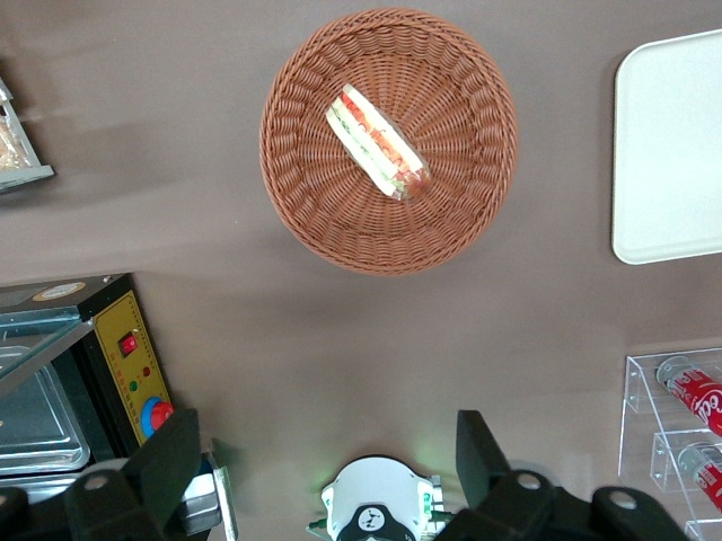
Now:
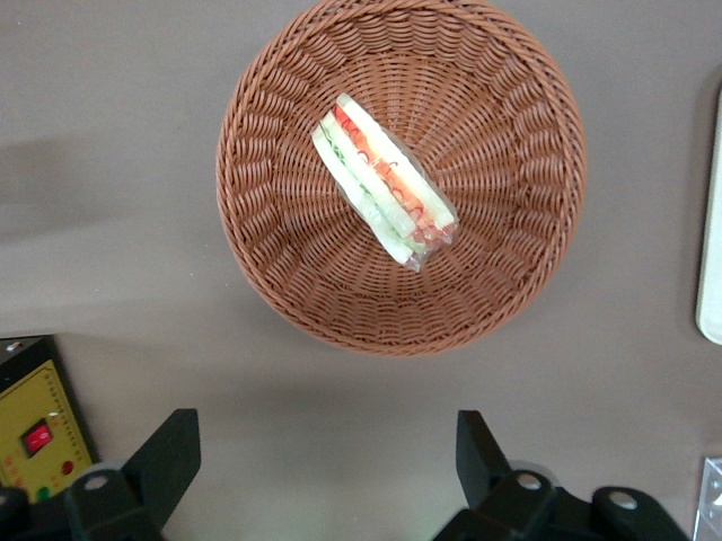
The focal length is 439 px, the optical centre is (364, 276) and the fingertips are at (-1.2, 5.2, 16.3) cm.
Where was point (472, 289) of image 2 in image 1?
[444, 225]
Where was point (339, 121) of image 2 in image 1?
[344, 103]
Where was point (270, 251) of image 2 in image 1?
[296, 200]
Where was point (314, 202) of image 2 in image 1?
[327, 163]
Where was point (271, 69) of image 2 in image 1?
[297, 68]
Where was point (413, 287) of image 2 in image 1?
[401, 226]
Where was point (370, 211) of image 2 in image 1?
[368, 163]
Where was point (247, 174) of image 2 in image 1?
[280, 143]
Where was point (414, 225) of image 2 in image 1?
[397, 170]
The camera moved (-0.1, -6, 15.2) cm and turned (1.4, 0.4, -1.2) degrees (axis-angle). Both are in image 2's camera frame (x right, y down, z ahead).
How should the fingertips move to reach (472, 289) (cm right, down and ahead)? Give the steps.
Same point in image 1: (444, 225)
Lens distortion: small
Without the rotation = (444, 225) rotated by (-1.4, -0.4, 1.2) degrees = (442, 238)
Disparity in y = 238 - 289 = -51 px
Pixels from centre = 238 - 276 = -38 px
Depth = (focal length * move down - pixels from centre * move ahead) / disparity = (439 * (-6) - (-38) * 15.2) / (-51) = (-2634 - (-577.6)) / (-51) = -2056.4 / (-51) = 40.3 cm
Right of the camera = (x - centre x) * depth / focal length = (472 - 364) * 40.3 / 439 = 9.9 cm
Down from the camera = (y - centre y) * depth / focal length = (289 - 276) * 40.3 / 439 = 1.2 cm
Offset = (right, down, depth) - fingertips = (9.9, 1.2, 40.3) - (-1.2, 5.2, 16.3) = (11.1, -4.0, 24.0) cm
Would the fingertips close on that exact spot? no
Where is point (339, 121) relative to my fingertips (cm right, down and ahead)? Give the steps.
Same point in image 1: (344, 103)
Lens distortion: small
Without the rotation = (344, 103) rotated by (-1.4, -0.4, 1.2) degrees = (345, 115)
Disparity in x = 345 - 339 = 6 px, too small to triangulate
Depth ≈ 34.2 cm
Right of the camera = (x - centre x) * depth / focal length = (339 - 364) * 34.2 / 439 = -1.9 cm
Down from the camera = (y - centre y) * depth / focal length = (121 - 276) * 34.2 / 439 = -12.1 cm
Offset = (right, down, depth) - fingertips = (-1.9, -12.1, 34.2) - (-1.2, 5.2, 16.3) = (-0.7, -17.3, 17.9) cm
Would the fingertips close on that exact spot? no
